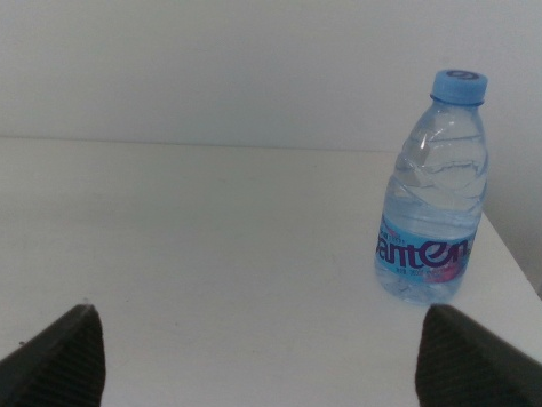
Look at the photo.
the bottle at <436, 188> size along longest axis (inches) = 6.5
